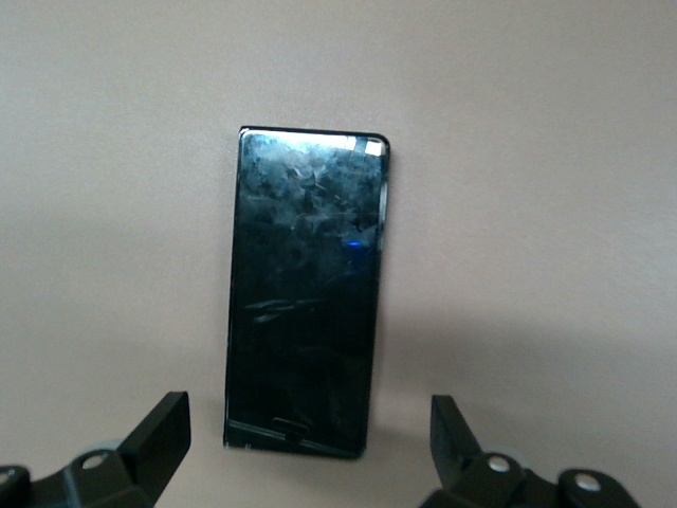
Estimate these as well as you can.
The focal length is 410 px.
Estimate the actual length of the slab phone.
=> 15.2 centimeters
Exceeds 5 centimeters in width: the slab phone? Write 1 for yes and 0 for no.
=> 1
